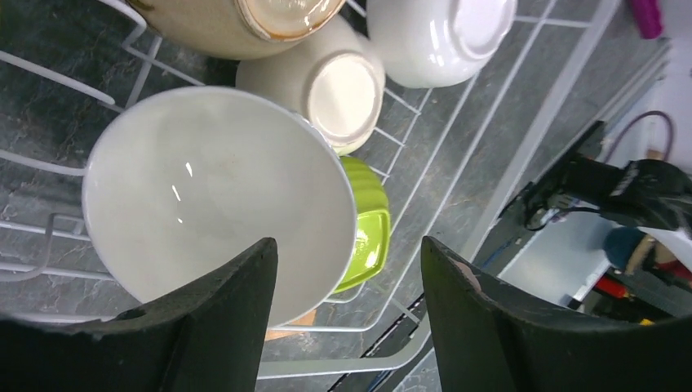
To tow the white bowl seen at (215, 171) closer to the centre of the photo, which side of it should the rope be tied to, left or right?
right

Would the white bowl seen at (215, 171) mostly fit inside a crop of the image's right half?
no

